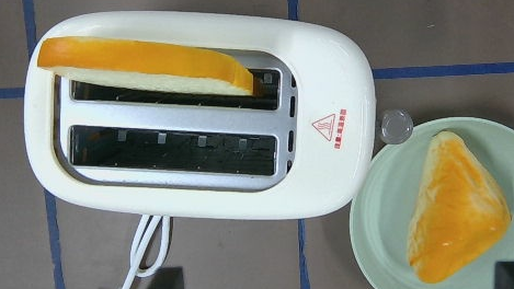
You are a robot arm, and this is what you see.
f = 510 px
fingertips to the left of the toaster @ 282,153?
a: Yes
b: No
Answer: b: No
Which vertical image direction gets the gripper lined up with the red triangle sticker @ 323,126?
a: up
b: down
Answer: a: up
